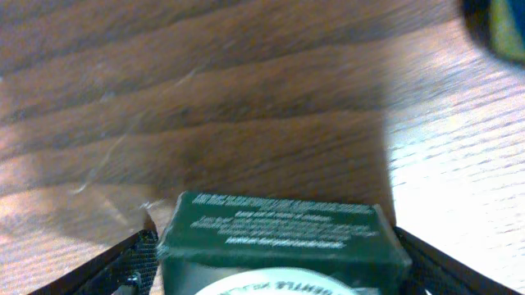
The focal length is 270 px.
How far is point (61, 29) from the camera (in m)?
0.068
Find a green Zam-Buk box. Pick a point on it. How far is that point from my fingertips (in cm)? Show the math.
Where the fingertips would meet: pixel (262, 242), depth ≈ 9.5 cm
Green Zam-Buk box: pixel (247, 245), depth ≈ 6.7 cm
Forward = object depth - fingertip depth = 6.7 - 9.5 = -2.8 cm
Right of the fingertips ≈ -0.3 cm
Down from the fingertips ≈ -0.9 cm
Total distance = √(forward² + right² + down²) = √((-2.8)² + (-0.3)² + (-0.9)²) = 3.0 cm
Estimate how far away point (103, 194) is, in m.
0.089
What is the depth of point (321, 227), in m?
0.076
